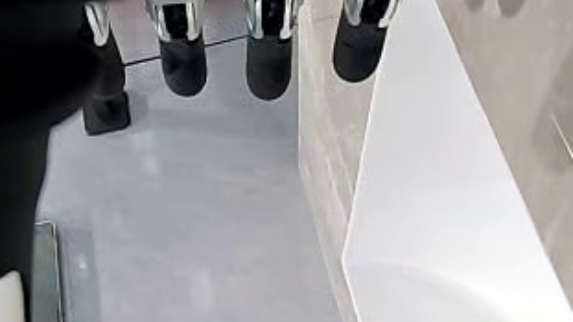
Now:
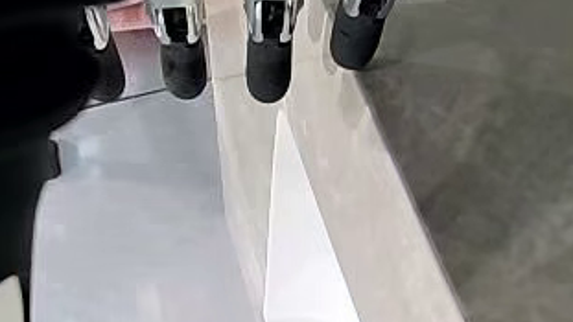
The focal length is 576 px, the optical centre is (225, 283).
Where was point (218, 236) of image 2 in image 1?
[288, 188]
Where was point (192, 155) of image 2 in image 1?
[262, 106]
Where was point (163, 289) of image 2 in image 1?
[229, 242]
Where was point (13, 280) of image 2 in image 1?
on the gripper
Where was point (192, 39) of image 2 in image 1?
on the gripper
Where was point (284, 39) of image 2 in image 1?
on the gripper
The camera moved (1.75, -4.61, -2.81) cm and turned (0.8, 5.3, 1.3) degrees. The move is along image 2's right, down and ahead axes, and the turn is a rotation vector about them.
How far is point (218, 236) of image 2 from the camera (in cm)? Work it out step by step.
In image 1: (288, 188)
Lens distortion: small
With the camera's turn undone = (288, 188) rotated by (-0.8, -5.3, -1.3) degrees = (232, 196)
Disparity in y = 196 − 236 = -40 px
Pixels from centre = 196 − 283 = -87 px
Depth = (focal length × move down − pixels from centre × move ahead) / disparity = (576 × (-4.61) − (-87) × (-2.81)) / (-40) = (-2655.36 − 244.47) / (-40) = -2899.83 / (-40) = 72.5 cm
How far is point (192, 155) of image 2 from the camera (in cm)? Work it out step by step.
In image 1: (262, 106)
Lens distortion: small
With the camera's turn undone = (262, 106) rotated by (-0.8, -5.3, -1.3) degrees = (205, 115)
Disparity in y = 115 − 155 = -40 px
Pixels from centre = 115 − 283 = -168 px
Depth = (focal length × move down − pixels from centre × move ahead) / disparity = (576 × (-4.61) − (-168) × (-2.81)) / (-40) = (-2655.36 − 472.08) / (-40) = -3127.44 / (-40) = 78.2 cm
